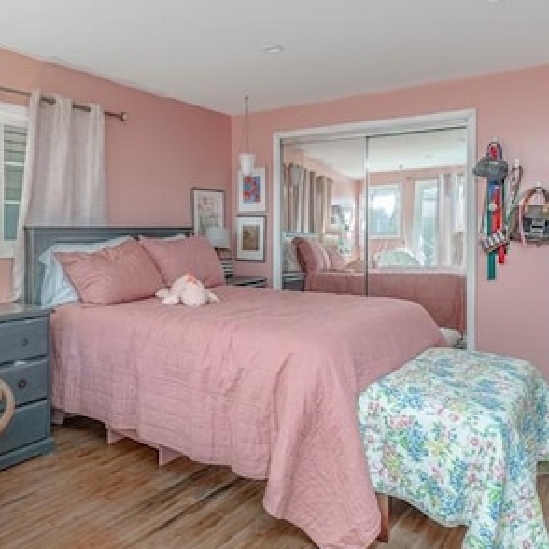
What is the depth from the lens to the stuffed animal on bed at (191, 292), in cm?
320.7
